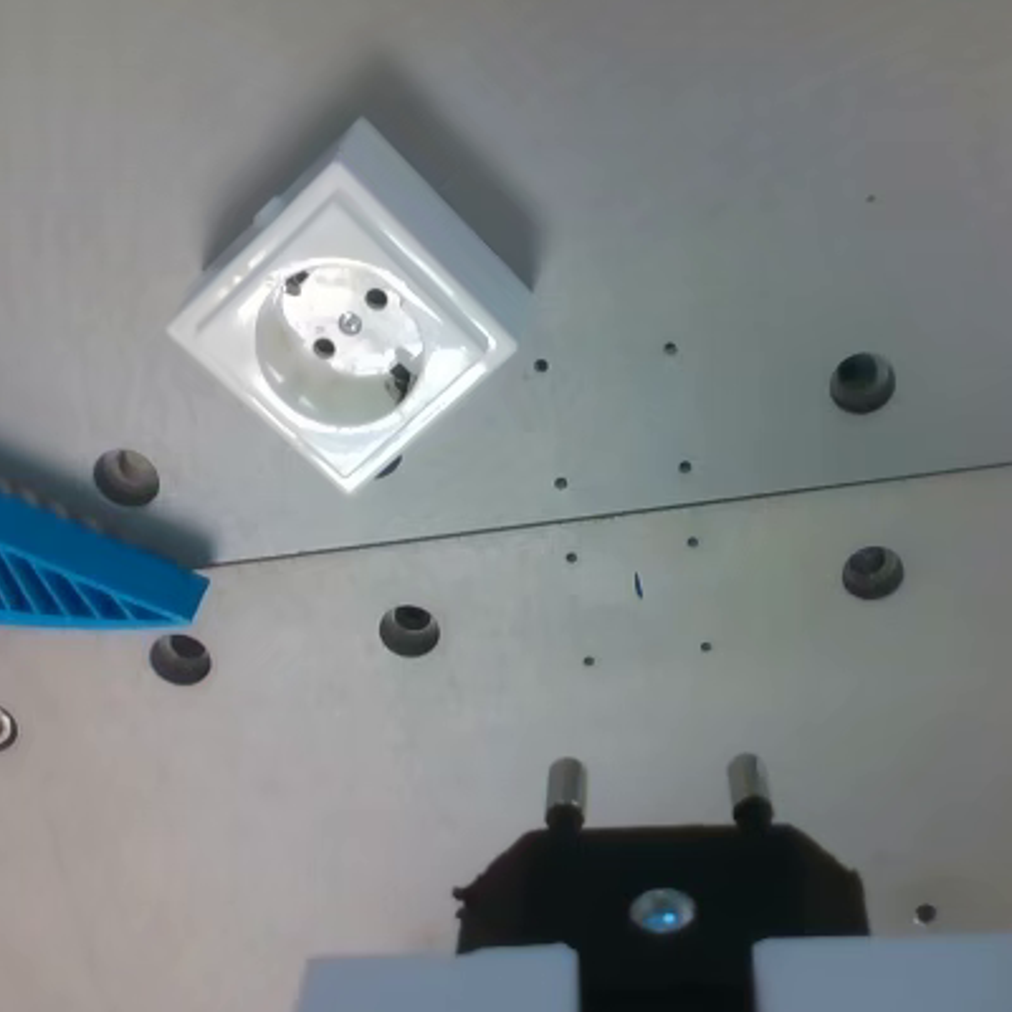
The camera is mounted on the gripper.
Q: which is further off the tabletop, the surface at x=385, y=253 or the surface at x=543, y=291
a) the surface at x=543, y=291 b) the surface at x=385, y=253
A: b) the surface at x=385, y=253
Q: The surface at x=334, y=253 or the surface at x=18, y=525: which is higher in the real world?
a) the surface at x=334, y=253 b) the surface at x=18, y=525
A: a) the surface at x=334, y=253
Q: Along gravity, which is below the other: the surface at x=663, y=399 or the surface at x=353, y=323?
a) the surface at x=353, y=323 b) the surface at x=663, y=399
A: b) the surface at x=663, y=399
